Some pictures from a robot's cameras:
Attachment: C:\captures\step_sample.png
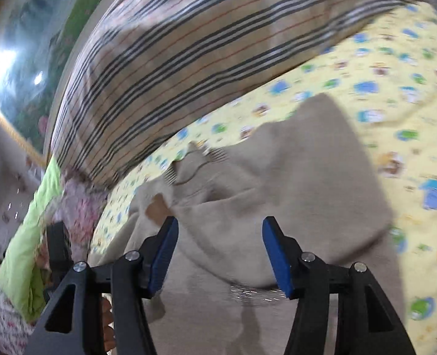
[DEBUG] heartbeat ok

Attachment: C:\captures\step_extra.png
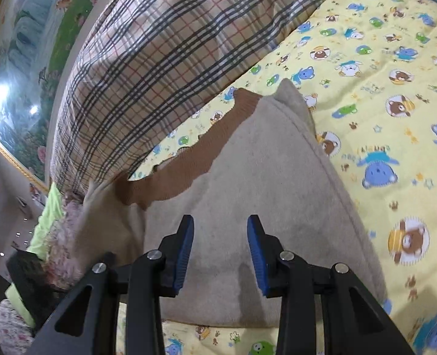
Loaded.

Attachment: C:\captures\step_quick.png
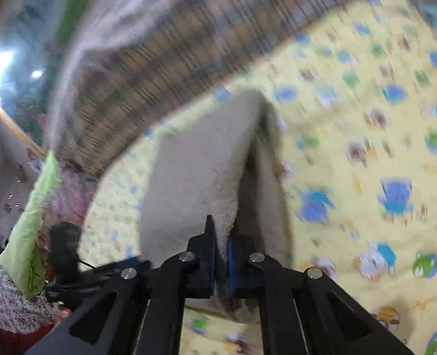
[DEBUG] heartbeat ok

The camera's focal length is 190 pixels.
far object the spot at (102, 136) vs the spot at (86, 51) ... the spot at (102, 136)
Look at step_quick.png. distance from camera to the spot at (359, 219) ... 4.6 in
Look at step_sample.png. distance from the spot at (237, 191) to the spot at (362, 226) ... 6.4 in
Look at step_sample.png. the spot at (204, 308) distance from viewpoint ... 7.7 in
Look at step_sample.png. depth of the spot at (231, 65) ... 12.6 in
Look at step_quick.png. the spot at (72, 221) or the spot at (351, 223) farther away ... the spot at (72, 221)
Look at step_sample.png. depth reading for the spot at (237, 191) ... 9.9 in
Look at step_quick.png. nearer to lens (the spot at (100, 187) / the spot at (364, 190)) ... the spot at (364, 190)
